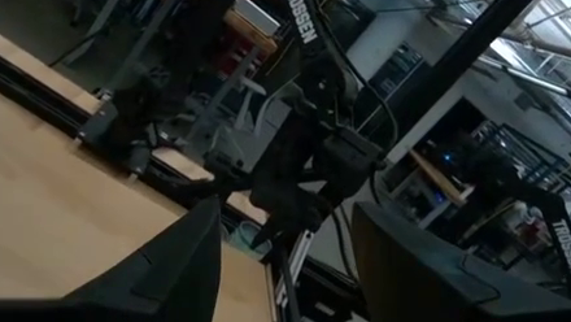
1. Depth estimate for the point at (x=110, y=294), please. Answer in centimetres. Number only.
5.8
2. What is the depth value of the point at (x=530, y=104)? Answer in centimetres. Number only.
452.4
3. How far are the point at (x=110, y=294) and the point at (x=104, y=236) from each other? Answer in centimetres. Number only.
31.2
